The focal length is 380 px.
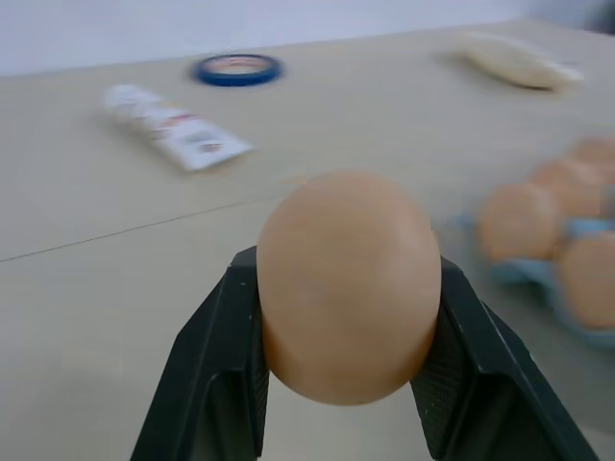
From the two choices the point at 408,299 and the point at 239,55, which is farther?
the point at 239,55

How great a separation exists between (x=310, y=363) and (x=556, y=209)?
16.9 cm

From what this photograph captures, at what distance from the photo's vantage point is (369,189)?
0.07 m

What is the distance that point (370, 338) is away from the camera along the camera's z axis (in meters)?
0.06

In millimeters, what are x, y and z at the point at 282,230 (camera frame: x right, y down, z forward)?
(-4, 0, 69)

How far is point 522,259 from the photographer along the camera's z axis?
16.8cm

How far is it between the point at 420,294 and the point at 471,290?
11 millimetres

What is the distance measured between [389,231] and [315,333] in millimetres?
21

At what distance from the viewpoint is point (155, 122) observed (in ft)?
1.05

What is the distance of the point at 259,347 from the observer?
65 millimetres

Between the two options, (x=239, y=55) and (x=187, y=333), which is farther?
(x=239, y=55)

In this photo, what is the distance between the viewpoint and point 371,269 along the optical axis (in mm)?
63

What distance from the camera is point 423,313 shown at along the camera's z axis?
0.07 metres

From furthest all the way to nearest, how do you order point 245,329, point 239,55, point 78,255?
point 239,55 > point 78,255 > point 245,329

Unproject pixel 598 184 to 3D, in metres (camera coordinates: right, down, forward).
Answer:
(0.156, -0.025, 0.201)

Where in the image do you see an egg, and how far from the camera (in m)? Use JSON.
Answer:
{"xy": [347, 283], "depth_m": 0.062}

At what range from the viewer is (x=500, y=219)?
0.581 ft

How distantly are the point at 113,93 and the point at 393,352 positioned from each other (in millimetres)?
396
